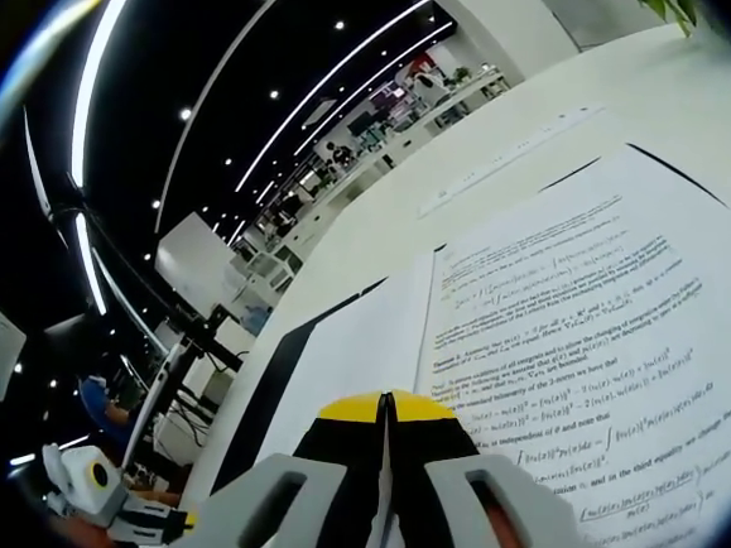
Quick one: depth of the printed page at (x=573, y=350)? -> 0.08m
I'm trying to figure out if point (x=299, y=102) or point (x=452, y=354) is closer to the camera. Which? -> point (x=452, y=354)
What's the straight distance from point (x=452, y=354) over to the printed page at (x=573, y=350)? -> 0.06m
In terms of distance to the camera, which is greater: point (x=179, y=239) or point (x=251, y=278)? -> point (x=179, y=239)
Is the distance from the camera to point (x=187, y=249) greater than the distance to point (x=452, y=177)? Answer yes or no. -> yes
Give the depth of point (x=585, y=403) relative to the camera. -> 0.06m
